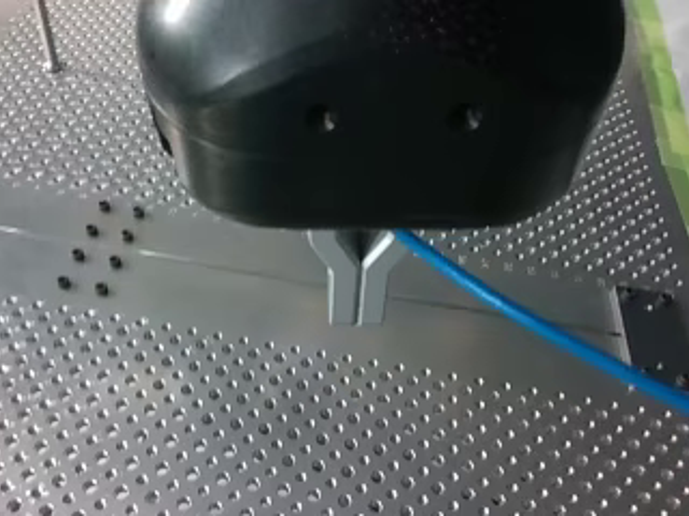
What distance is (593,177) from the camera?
68.2 cm

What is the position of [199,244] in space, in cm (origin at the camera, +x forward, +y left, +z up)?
(55.2, 12.4, 1.2)

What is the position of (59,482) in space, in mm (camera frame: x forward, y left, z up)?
(406, 182, -144)

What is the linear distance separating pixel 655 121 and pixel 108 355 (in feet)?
2.101

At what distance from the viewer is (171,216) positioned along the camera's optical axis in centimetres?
57.0

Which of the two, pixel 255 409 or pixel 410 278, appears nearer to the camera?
pixel 255 409

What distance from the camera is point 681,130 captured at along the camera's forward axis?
75.9 centimetres

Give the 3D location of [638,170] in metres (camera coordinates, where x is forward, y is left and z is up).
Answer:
(0.698, -0.302, 0.089)

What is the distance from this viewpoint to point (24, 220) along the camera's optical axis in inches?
21.45

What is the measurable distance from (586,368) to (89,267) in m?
0.401

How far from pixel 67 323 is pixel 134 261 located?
75 mm

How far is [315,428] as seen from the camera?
1.474 ft

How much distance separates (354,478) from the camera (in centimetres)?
42.9

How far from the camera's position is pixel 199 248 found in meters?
0.549

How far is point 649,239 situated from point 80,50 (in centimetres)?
62.1

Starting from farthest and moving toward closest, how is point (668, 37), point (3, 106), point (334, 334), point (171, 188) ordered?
point (668, 37), point (3, 106), point (171, 188), point (334, 334)

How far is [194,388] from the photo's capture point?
458 mm

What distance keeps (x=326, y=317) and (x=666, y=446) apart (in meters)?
0.262

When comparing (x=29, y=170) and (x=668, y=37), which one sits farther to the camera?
(x=668, y=37)

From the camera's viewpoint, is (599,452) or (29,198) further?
(29,198)

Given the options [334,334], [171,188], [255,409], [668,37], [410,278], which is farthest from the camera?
[668,37]

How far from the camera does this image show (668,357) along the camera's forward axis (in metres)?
0.529

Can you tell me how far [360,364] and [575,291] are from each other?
208 millimetres
